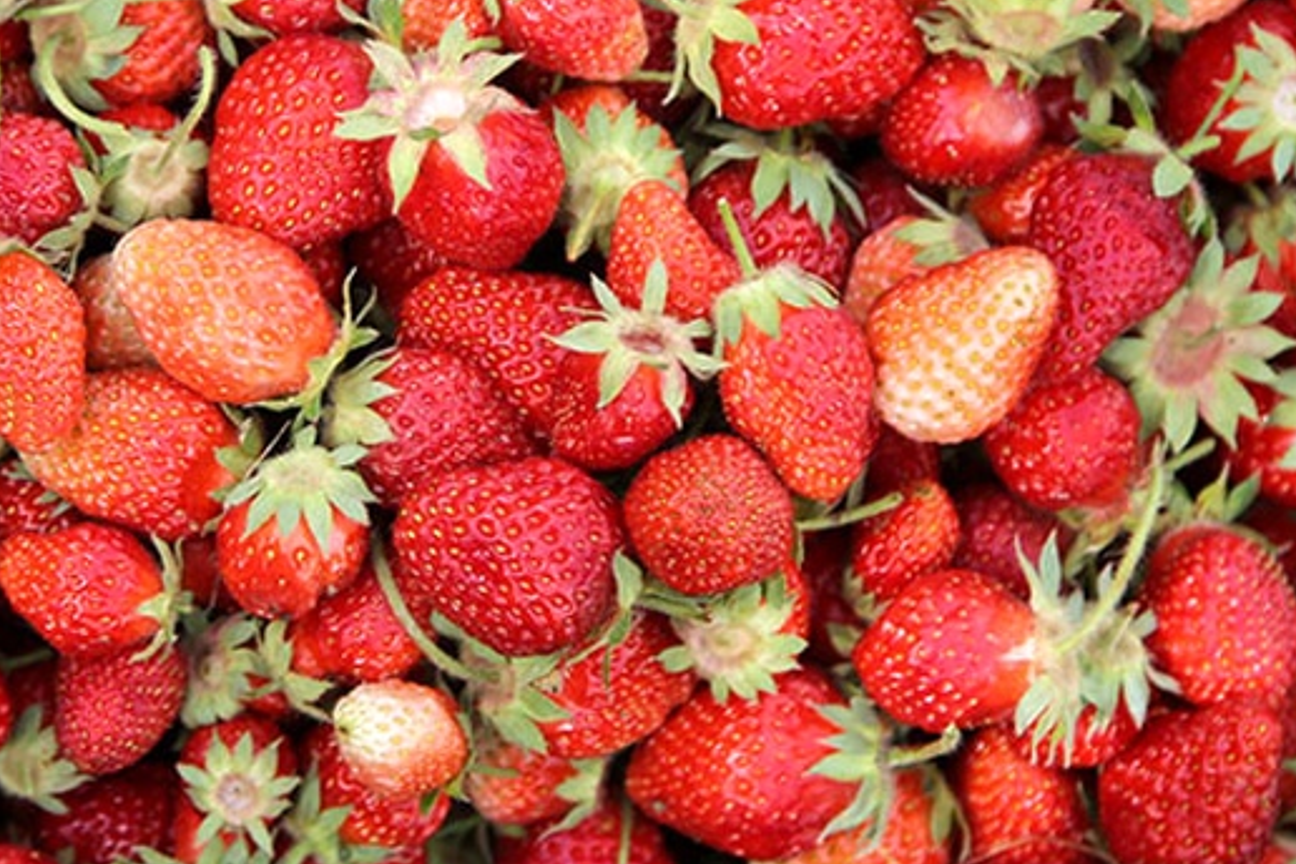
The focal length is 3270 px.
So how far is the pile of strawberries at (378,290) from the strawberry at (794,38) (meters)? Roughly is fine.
around 0.10 m
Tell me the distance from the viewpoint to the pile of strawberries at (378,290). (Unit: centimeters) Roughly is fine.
around 69 cm
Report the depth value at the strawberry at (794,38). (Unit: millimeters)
around 661 mm
